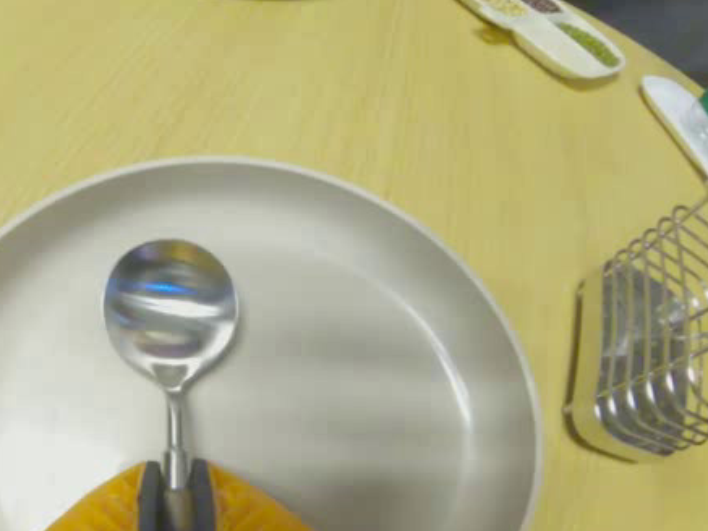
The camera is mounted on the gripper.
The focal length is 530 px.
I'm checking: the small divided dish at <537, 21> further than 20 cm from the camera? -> yes
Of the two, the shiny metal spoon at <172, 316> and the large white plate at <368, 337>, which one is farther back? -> the large white plate
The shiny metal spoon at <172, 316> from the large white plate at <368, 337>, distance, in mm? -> 74 mm
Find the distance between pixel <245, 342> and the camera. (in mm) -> 183 mm
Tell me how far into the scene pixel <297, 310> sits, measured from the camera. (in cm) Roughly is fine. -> 20 cm
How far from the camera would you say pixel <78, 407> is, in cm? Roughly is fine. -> 15 cm
